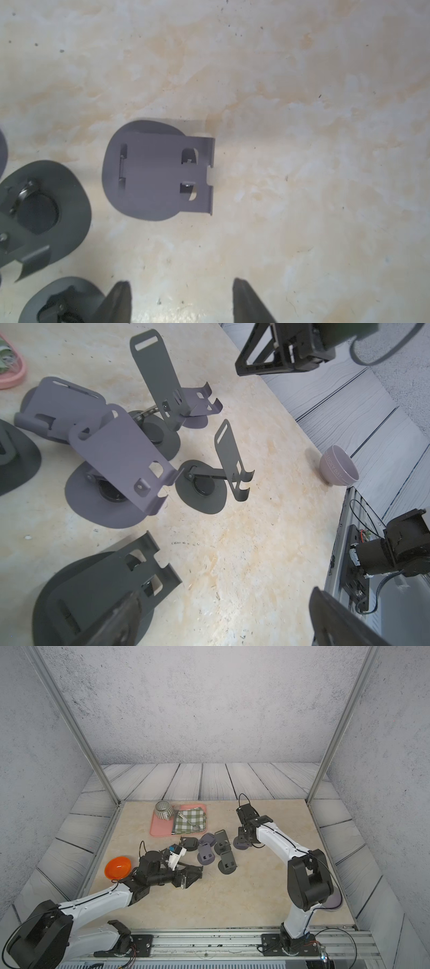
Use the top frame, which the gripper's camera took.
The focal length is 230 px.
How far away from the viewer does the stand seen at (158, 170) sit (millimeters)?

186 millimeters

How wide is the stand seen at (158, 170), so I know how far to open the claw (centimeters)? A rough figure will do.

9 centimeters

